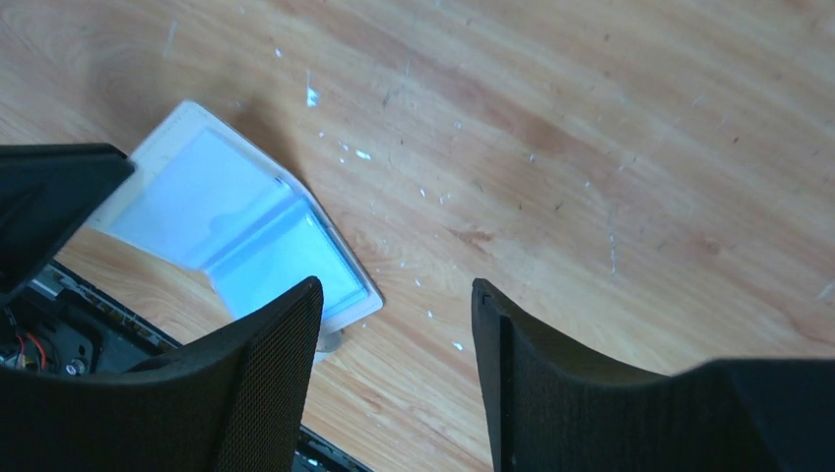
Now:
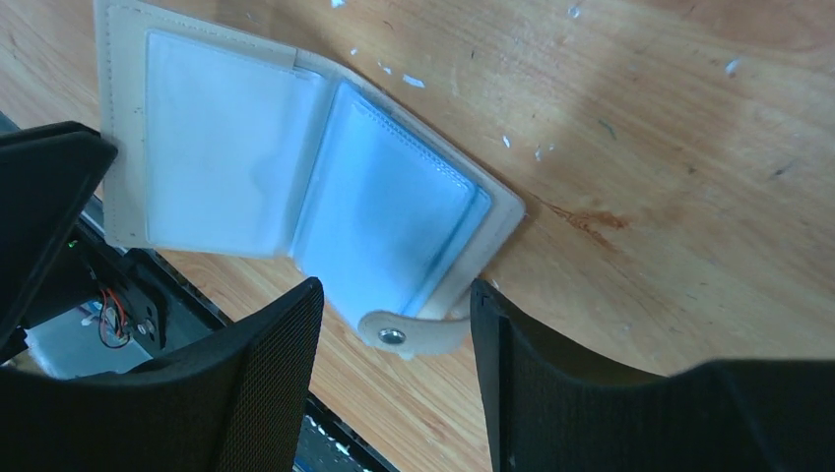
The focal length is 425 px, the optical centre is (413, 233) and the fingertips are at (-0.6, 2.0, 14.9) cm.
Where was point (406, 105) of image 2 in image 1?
[357, 169]
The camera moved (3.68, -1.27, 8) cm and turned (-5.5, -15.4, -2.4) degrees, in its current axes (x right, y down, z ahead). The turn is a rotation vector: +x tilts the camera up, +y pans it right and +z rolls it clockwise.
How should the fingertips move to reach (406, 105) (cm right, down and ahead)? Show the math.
In image 1: (357, 169)
Lens distortion: small
Corrected for the turn = (357, 169) rotated by (5.5, 15.4, 2.4) degrees = (476, 126)
Disparity in x = 476 - 406 = 70 px
Pixels from centre = 476 - 413 = 63 px
Depth = (focal length * move right - pixels from centre * move ahead) / disparity = (425 * 3.68 - 63 * 8) / 70 = (1564 - 504) / 70 = 1060 / 70 = 15.1 cm
Right of the camera = (x - centre x) * depth / focal length = (406 - 413) * 15.1 / 425 = -0.2 cm
Down from the camera = (y - centre y) * depth / focal length = (105 - 233) * 15.1 / 425 = -4.5 cm
Offset = (right, down, depth) - fingertips = (-0.2, -4.5, 15.1) - (-0.6, 2.0, 14.9) = (0.4, -6.5, 0.2) cm
Between the fingers? no
